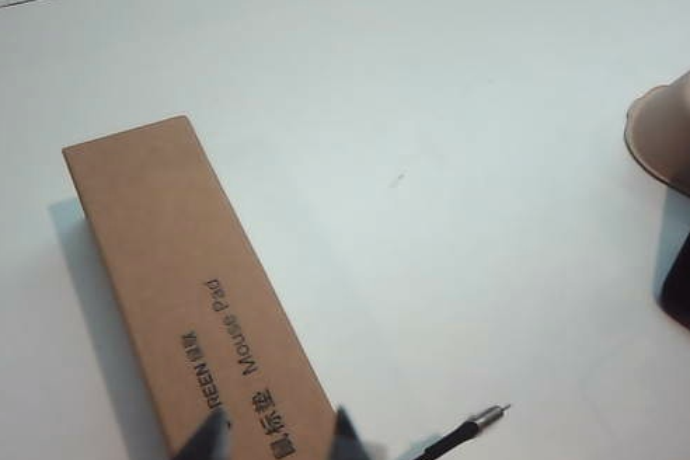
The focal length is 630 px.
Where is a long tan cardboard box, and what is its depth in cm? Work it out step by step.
Location: (213, 338)
Endpoints: (136, 350), (277, 299)
Apparent size = √((277 − 136)² + (350 − 299)²) = 150 px
Physical size ≈ 6.4 cm
Distance = focal length × physical size ÷ apparent size = 630 × 6.4 ÷ 150 = 26.9 cm
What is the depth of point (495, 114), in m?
0.48
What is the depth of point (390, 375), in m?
0.35
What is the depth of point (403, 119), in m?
0.47
